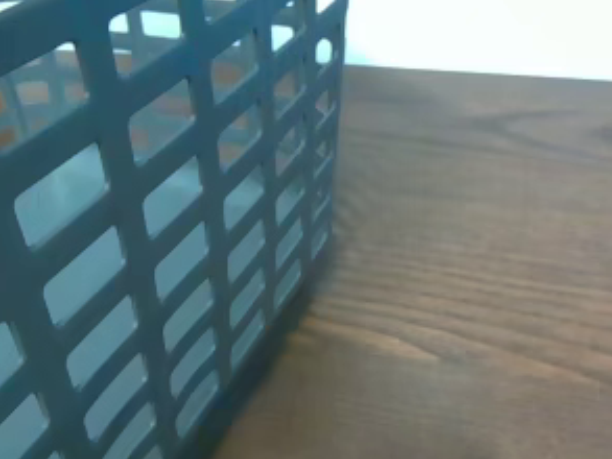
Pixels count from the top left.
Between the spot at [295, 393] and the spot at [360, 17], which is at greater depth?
The spot at [360, 17]
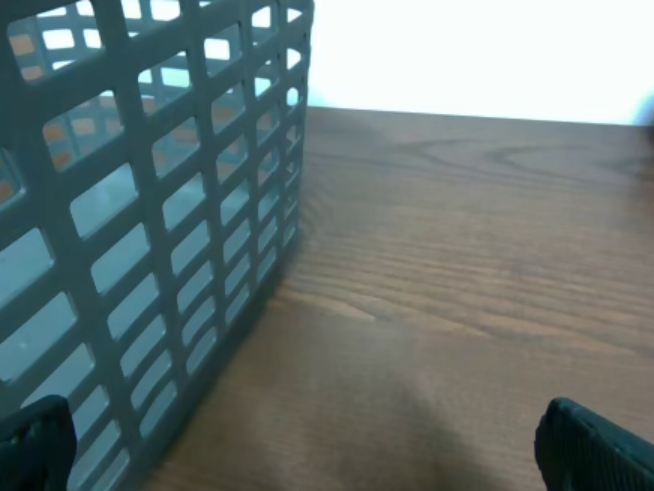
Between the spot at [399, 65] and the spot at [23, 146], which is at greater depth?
The spot at [399, 65]
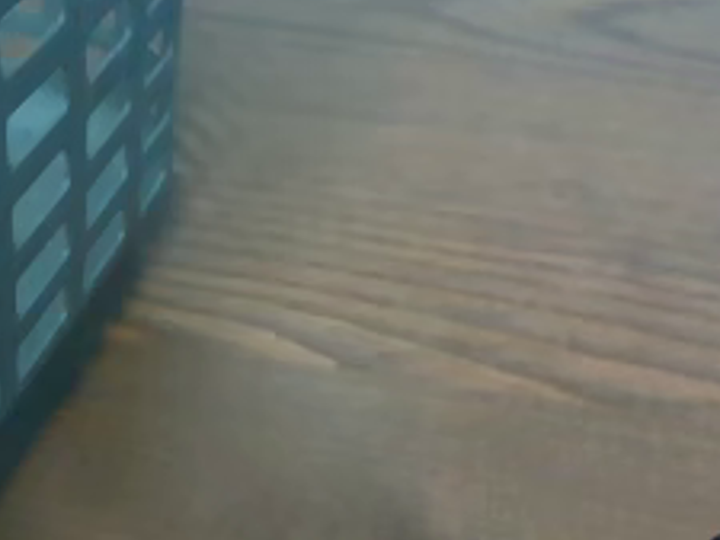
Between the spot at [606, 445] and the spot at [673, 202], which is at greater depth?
The spot at [673, 202]
